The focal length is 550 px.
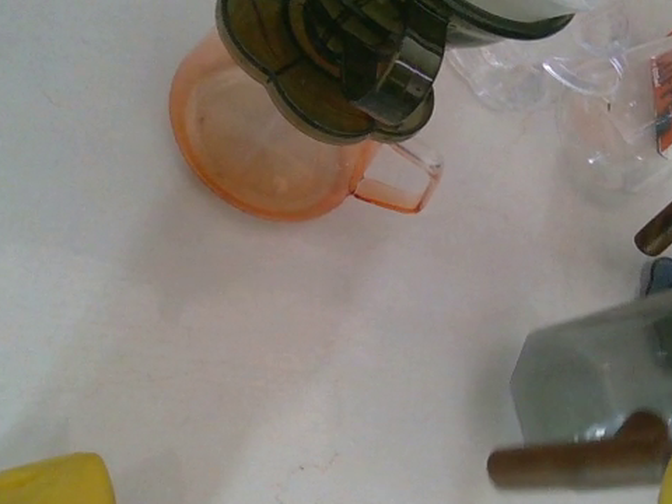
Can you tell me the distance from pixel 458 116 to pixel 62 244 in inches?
10.04

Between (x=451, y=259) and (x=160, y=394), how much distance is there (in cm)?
18.3

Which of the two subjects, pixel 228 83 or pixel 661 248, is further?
pixel 661 248

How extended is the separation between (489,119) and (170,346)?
0.876ft

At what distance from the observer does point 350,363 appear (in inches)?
11.11

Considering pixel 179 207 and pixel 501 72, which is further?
pixel 501 72

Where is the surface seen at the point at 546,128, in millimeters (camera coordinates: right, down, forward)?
(162, -95, 416)

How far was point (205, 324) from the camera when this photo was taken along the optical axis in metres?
0.255

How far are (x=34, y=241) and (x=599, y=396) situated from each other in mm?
259

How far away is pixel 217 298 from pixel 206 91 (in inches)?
4.17

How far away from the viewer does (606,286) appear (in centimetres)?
39.8

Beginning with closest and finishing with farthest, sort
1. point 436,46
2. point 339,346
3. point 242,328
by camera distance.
point 436,46
point 242,328
point 339,346

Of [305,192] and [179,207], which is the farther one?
[305,192]

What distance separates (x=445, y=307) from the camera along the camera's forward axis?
12.65 inches

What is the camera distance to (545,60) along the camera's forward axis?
1.441 ft

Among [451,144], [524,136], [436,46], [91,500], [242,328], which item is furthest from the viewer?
[524,136]

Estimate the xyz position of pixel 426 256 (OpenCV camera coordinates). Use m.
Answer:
(0.054, 0.003, 0.325)

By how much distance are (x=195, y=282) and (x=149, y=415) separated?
61mm

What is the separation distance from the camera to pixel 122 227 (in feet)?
0.822

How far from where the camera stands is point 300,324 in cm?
27.6

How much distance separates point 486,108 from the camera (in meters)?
0.388

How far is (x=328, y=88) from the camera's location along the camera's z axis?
20.1cm

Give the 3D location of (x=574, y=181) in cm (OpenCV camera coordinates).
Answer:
(18.4, -5.5, 41.4)
